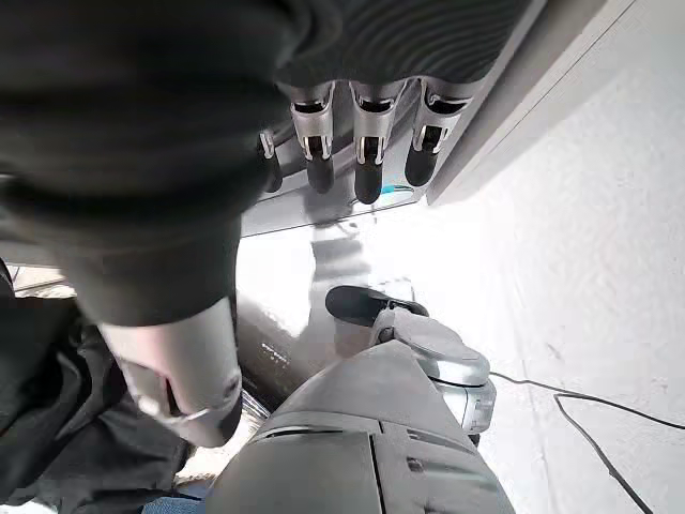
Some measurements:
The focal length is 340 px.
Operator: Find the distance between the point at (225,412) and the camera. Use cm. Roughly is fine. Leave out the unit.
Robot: 10
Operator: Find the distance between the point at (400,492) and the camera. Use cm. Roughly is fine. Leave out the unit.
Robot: 12
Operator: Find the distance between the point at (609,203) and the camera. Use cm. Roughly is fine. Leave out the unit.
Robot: 63
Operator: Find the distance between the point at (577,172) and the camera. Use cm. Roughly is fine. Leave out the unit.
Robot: 64
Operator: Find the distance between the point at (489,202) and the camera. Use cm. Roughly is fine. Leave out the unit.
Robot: 65
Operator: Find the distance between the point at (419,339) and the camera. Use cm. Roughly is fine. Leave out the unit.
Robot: 34
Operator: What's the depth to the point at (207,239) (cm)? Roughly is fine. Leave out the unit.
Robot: 7
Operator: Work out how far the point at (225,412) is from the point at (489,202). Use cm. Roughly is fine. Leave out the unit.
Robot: 67
